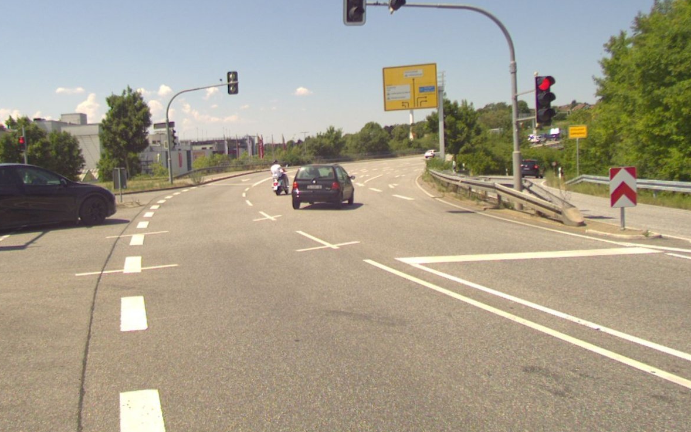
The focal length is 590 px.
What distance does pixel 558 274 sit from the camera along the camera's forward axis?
27.7ft

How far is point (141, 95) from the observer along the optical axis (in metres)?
48.2

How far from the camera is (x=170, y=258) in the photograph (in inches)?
382

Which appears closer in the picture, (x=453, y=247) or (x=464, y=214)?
(x=453, y=247)

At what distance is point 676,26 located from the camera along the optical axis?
26.5 meters

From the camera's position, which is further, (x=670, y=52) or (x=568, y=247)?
(x=670, y=52)

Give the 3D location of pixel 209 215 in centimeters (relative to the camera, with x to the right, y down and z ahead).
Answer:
(-448, 1, 1880)

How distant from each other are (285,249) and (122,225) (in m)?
6.81

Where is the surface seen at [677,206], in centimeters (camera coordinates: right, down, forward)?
(1016, -34, 2005)

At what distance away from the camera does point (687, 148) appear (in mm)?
21830

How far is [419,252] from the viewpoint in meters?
10.3

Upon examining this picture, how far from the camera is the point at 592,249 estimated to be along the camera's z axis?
36.3ft

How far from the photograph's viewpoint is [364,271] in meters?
8.59

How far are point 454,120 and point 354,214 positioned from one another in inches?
1644

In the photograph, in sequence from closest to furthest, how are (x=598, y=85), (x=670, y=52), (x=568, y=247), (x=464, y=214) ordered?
(x=568, y=247) → (x=464, y=214) → (x=670, y=52) → (x=598, y=85)

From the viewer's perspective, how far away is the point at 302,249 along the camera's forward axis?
36.0 feet

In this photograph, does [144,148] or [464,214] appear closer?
[464,214]

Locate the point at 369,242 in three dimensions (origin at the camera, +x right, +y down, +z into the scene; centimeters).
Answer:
(44, 50, 1197)

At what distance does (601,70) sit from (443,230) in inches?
1080

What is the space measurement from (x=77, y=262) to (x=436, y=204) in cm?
1631

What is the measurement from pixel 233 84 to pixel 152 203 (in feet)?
41.8

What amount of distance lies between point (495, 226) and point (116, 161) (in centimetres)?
4937

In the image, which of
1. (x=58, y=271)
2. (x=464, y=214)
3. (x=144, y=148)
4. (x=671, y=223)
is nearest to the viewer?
(x=58, y=271)
